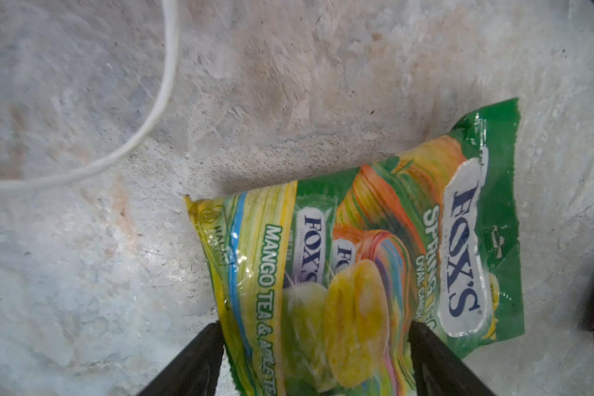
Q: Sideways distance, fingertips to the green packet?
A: Right: 1.4cm.
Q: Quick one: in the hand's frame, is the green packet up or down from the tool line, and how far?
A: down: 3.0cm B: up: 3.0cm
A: B
